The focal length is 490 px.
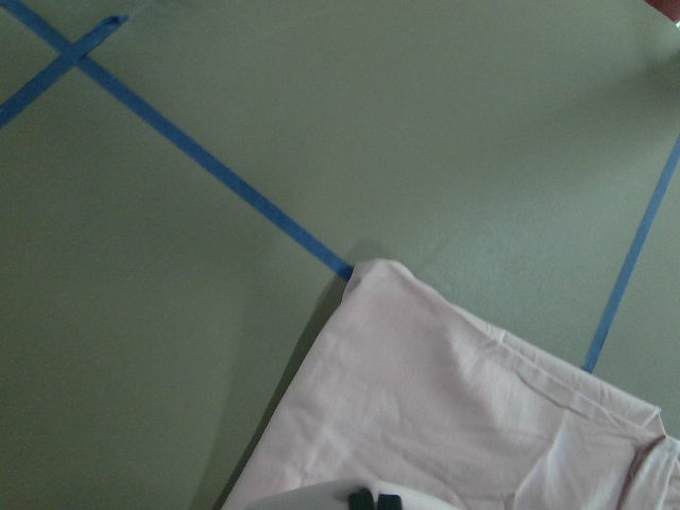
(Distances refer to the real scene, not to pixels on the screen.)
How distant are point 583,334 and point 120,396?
0.33 m

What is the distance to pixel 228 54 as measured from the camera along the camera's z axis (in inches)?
13.06

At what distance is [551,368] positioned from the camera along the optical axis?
1.198 feet

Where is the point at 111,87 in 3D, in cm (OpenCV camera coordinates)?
(-14.1, -10.5, 30.4)

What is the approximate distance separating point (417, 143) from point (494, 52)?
0.12 metres

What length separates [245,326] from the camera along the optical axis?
0.989ft

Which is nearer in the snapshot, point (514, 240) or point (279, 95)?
point (279, 95)

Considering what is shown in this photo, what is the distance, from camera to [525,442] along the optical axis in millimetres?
345

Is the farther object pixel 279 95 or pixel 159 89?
pixel 279 95

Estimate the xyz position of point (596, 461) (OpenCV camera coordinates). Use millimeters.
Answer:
(187, 149, 360)

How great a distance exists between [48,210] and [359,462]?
23.6 centimetres

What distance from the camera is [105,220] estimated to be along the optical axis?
0.29 meters

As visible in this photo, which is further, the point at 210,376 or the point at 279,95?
the point at 279,95

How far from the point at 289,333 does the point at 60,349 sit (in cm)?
12.8

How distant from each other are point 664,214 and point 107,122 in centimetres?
44.8

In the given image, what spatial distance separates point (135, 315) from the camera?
0.28m

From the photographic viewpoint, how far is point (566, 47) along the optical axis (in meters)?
0.43

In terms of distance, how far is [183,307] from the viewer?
292mm

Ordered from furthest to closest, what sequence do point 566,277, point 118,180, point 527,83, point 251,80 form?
point 527,83 > point 566,277 > point 251,80 > point 118,180

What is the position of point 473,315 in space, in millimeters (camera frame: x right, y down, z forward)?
(94, 41, 352)

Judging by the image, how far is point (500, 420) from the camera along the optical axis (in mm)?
342

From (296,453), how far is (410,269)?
140mm

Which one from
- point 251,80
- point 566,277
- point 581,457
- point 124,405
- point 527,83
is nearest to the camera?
point 124,405
